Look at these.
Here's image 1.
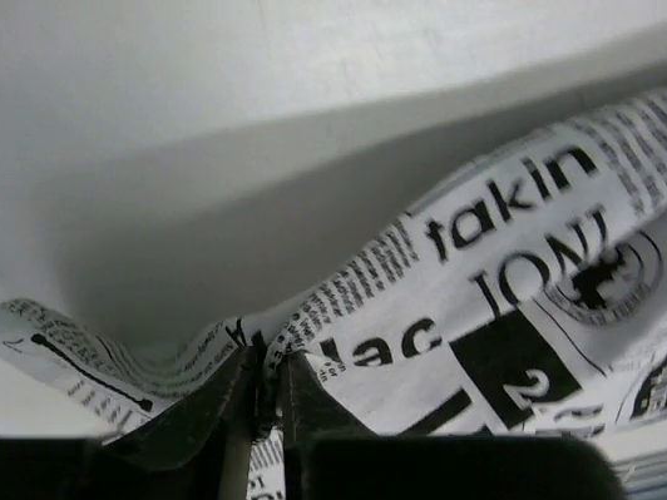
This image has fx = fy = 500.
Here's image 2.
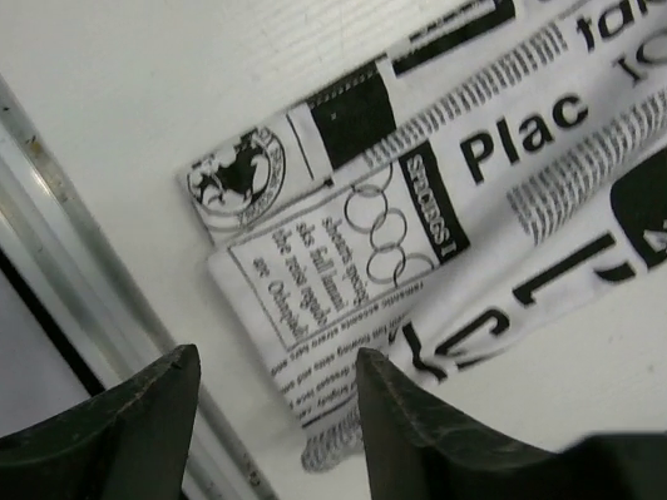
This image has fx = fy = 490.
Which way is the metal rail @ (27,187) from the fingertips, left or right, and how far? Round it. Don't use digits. left: eleven centimetres
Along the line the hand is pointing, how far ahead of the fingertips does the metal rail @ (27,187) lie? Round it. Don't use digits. nine centimetres
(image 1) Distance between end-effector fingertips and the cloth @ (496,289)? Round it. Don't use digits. seven centimetres
